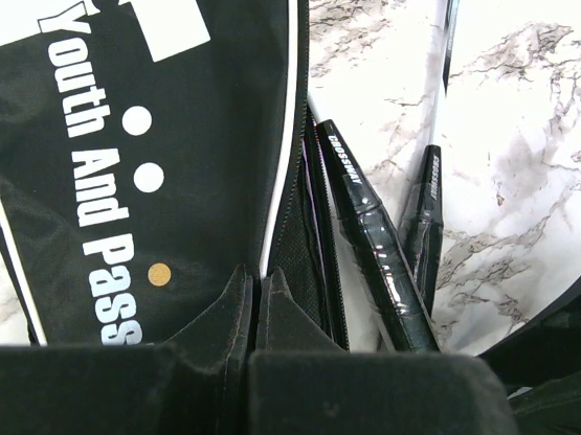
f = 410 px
**Question:** Find how much deeper the surface at (x=427, y=73) is than the surface at (x=343, y=146) in this image.
**Answer:** by 0.059 meters

**Question:** Depth-wise, how much farther is the surface at (x=565, y=216) than the surface at (x=155, y=373)?
**Answer:** The gap is 0.271 meters.

**Question:** Which is closer to the camera if you compare the surface at (x=441, y=70) and the surface at (x=52, y=127)?
**Answer:** The nearer one is the surface at (x=52, y=127).

**Question:** depth from camera for the surface at (x=316, y=106)
**Answer:** I'd estimate 0.240 meters.

